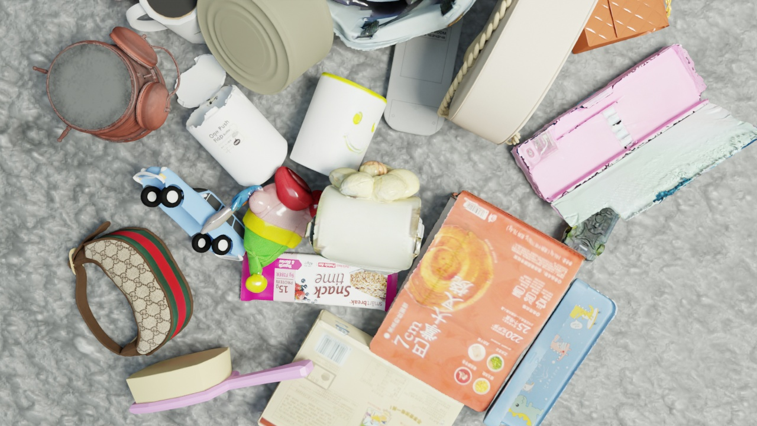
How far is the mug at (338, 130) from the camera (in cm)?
63.2
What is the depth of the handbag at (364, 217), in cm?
59.9
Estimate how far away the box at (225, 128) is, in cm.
64.5
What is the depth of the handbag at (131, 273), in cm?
66.8
